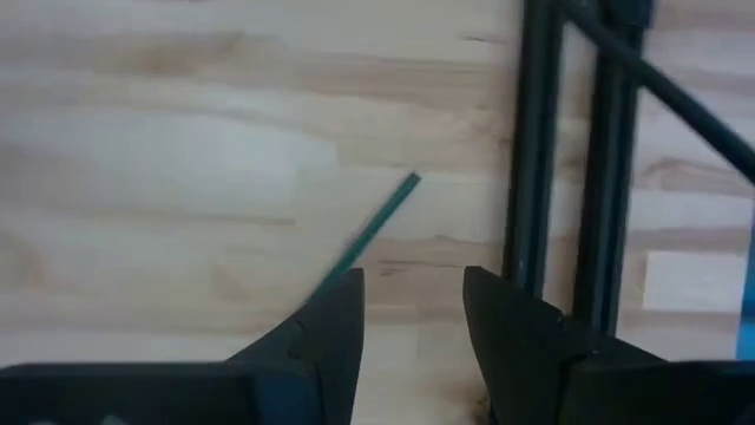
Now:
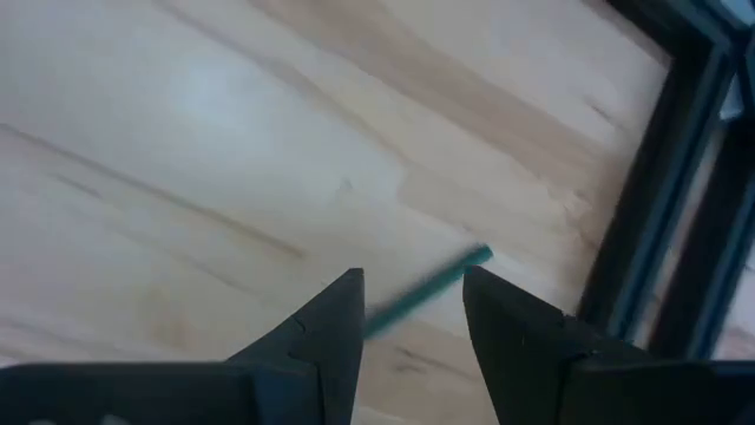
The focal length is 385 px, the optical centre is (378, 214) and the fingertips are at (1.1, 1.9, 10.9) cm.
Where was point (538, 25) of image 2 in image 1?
out of view
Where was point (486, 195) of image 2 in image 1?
[403, 136]
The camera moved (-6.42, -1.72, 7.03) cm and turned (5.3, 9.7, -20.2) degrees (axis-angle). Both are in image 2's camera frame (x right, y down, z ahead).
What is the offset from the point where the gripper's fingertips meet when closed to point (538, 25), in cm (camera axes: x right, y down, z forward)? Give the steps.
Same point in image 1: out of view, so can't triangulate
Depth by eye ≈ 18.6 cm
Right of the camera = (x - centre x) · depth / focal length = (538 - 378) · 18.6 / 385 = 7.7 cm
Down from the camera = (y - centre y) · depth / focal length = (25 - 214) · 18.6 / 385 = -9.1 cm
From the fingertips = (right, down, depth) - fingertips = (7.7, -9.1, 18.6) - (1.1, 1.9, 10.9) = (6.6, -11.0, 7.7) cm
Between the fingers? no
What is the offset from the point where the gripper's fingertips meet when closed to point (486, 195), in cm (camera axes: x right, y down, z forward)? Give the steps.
Same point in image 1: (403, 136)
Lens distortion: small
Corrected for the turn = (403, 136) rotated by (-5.3, -9.7, 20.2) degrees = (358, 174)
Shift in x = 358 - 486 = -128 px
Pixels from centre = 358 - 378 = -20 px
Depth = (focal length · move right - pixels from centre · move ahead) / shift = (385 · (-6.42) - (-20) · 7.03) / (-128) = (-2471.7 - (-140.6)) / (-128) = -2331.1 / (-128) = 18.2 cm
Right of the camera = (x - centre x) · depth / focal length = (486 - 378) · 18.2 / 385 = 5.1 cm
Down from the camera = (y - centre y) · depth / focal length = (195 - 214) · 18.2 / 385 = -0.9 cm
From the fingertips = (right, down, depth) - fingertips = (5.1, -0.9, 18.2) - (1.1, 1.9, 10.9) = (4.0, -2.8, 7.3) cm
Between the fingers? no
